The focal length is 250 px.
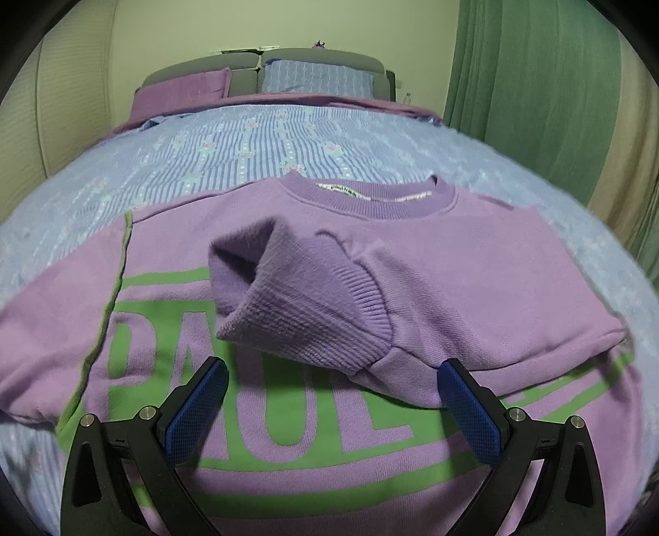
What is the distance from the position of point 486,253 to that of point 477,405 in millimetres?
117

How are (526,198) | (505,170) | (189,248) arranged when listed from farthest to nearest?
(505,170), (526,198), (189,248)

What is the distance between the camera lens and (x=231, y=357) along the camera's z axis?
0.100 meters

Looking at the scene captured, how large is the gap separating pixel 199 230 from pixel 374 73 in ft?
6.004

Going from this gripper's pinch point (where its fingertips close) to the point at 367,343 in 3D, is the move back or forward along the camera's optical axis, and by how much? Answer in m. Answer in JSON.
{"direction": "back", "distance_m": 0.034}

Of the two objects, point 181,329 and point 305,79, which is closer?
point 181,329

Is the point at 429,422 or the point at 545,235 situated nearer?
the point at 429,422

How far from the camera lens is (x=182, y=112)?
0.667 metres

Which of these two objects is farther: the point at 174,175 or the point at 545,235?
the point at 174,175

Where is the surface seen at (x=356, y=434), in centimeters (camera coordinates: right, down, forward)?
(0.8, 5.7, 8.4)

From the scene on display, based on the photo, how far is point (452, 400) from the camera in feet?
0.280

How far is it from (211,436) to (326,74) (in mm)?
1716

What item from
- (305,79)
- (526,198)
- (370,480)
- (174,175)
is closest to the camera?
(370,480)

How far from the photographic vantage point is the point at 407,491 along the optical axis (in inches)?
2.63

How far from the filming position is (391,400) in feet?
0.314

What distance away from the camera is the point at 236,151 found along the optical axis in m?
0.250

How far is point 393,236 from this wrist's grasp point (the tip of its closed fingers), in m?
0.077

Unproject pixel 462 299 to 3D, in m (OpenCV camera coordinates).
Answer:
(0.067, 0.009, 0.120)

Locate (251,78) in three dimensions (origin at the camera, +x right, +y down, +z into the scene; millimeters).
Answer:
(-519, -1284, 1152)

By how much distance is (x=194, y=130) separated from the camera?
1.116 feet

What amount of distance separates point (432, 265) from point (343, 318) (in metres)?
0.071

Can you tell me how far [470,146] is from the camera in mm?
454

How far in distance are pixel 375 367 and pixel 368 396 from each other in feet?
0.045

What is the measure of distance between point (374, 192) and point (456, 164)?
0.212 metres

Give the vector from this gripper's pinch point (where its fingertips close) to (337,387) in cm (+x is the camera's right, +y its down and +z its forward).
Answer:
(0.0, 0.6, -3.2)

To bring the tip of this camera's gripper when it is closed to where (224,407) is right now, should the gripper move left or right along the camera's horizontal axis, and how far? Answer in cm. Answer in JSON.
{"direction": "left", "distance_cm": 4.4}

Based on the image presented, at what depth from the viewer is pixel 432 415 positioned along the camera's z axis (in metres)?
0.091
